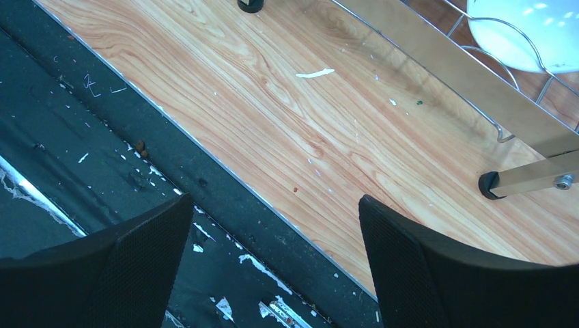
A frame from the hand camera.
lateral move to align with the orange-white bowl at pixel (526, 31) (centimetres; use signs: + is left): -19.0
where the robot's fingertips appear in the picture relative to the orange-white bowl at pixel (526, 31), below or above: below
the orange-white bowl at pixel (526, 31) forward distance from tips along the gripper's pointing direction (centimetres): 14.2
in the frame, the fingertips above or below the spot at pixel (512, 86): below
